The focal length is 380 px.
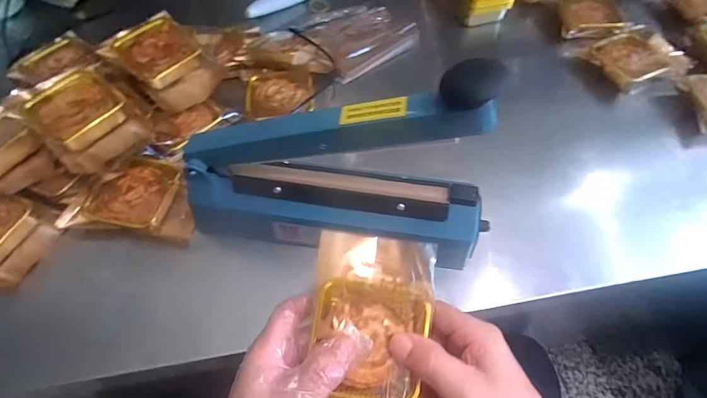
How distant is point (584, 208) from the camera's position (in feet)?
3.340

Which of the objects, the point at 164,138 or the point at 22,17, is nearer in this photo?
the point at 164,138

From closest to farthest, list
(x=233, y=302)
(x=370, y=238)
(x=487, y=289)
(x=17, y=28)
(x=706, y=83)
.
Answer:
(x=370, y=238) < (x=233, y=302) < (x=706, y=83) < (x=17, y=28) < (x=487, y=289)

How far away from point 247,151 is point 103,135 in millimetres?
212

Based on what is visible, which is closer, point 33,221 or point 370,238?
point 370,238

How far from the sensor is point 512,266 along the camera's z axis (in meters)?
1.184

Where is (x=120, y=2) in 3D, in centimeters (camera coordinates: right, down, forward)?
(-43.4, -36.7, 71.0)

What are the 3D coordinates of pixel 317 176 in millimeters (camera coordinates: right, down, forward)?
(-37, -23, 386)

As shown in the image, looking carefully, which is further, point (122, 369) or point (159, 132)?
point (159, 132)

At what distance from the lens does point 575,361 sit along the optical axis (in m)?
1.041

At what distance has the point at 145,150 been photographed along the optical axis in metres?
0.448

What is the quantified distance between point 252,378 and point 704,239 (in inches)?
43.79

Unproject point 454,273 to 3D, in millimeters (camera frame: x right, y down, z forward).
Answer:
(313, 233, 1187)

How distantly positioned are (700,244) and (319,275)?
1.066m

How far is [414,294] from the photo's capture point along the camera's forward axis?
29.8cm

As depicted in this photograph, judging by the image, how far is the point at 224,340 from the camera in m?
0.381

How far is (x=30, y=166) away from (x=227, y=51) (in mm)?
286

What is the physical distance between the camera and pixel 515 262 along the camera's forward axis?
118.0cm

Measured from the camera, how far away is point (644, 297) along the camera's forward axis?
1.008m

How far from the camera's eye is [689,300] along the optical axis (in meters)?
0.939

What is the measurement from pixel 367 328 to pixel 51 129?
39.3 centimetres

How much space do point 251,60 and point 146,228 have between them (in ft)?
0.929

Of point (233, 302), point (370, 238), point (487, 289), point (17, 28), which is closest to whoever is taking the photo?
point (370, 238)
